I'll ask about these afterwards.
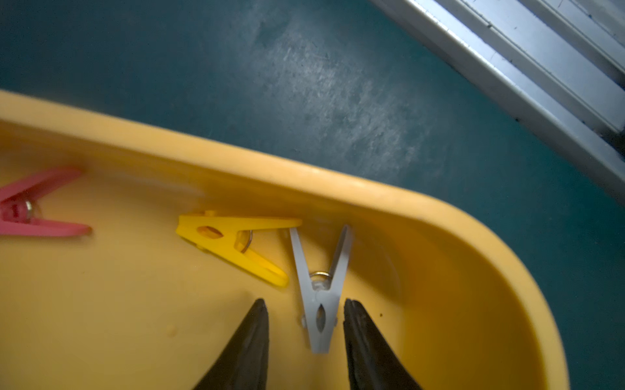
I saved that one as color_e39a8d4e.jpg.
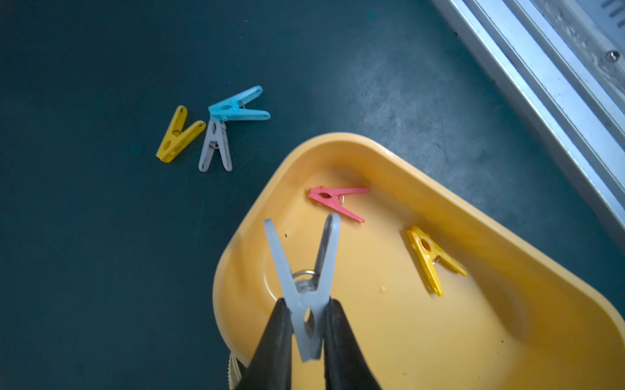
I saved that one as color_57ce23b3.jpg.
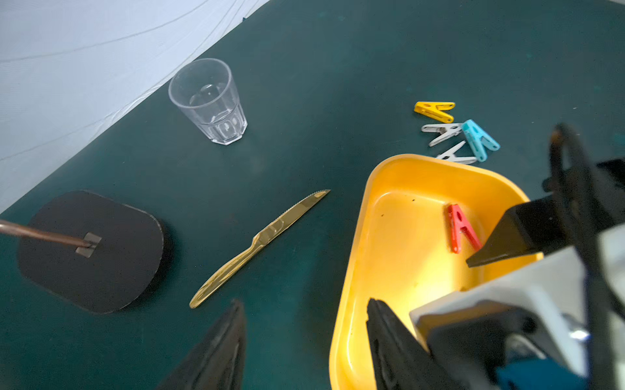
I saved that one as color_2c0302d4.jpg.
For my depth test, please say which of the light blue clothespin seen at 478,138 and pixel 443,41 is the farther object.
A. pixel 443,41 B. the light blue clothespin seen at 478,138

A

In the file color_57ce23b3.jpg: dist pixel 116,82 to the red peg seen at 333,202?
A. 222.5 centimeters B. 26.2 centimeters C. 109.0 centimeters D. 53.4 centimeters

B

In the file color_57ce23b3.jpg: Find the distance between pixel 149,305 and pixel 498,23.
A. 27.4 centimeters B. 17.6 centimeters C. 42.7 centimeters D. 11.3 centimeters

C

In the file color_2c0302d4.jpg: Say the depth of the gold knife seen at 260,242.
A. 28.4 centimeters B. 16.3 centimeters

A

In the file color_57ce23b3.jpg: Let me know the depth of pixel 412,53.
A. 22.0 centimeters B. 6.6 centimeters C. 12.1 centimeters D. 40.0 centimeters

A

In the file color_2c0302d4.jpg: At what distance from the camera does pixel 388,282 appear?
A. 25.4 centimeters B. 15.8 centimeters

A

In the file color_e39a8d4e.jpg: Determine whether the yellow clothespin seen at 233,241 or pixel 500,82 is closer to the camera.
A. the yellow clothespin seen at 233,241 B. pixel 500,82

A

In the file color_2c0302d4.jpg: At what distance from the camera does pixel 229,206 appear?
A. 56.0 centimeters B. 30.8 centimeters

B

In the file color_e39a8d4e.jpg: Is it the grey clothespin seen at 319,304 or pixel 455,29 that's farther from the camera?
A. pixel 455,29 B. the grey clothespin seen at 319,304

A

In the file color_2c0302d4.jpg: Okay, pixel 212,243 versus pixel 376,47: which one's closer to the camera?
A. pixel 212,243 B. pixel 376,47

A

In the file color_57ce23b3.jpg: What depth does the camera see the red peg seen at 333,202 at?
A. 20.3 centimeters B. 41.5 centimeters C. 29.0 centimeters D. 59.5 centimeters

A

